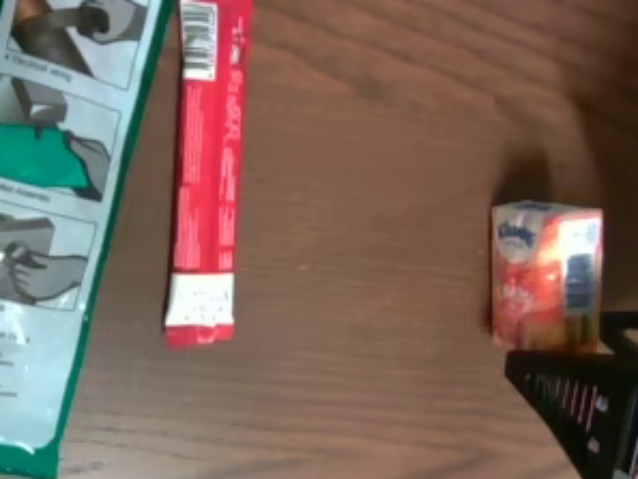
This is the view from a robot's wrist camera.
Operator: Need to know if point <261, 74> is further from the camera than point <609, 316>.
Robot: no
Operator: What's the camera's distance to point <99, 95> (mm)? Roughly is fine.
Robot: 277
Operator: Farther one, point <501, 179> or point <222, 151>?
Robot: point <501, 179>
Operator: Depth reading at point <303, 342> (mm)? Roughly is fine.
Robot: 344
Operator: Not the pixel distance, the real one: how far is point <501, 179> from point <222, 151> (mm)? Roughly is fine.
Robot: 155
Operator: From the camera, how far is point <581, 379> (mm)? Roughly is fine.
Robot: 315
